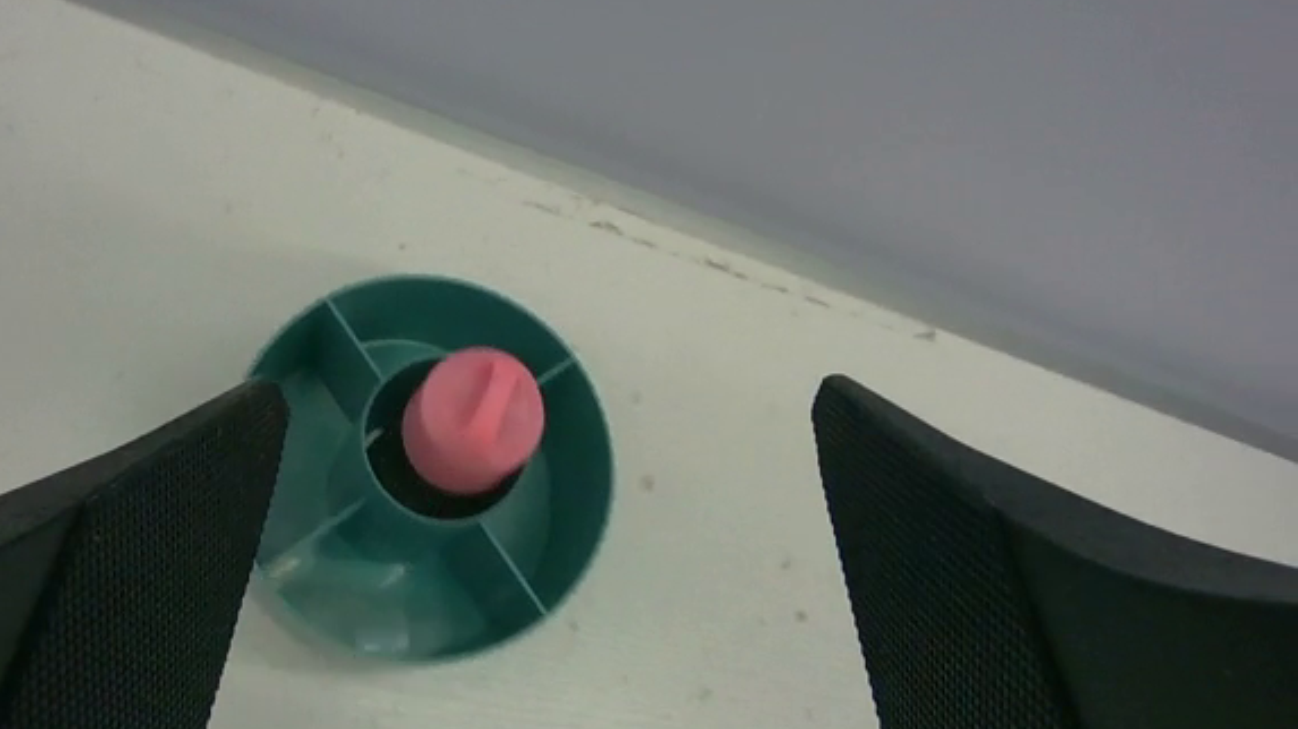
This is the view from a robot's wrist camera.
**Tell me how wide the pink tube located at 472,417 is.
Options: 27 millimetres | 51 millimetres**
51 millimetres

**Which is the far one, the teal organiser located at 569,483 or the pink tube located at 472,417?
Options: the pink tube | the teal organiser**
the teal organiser

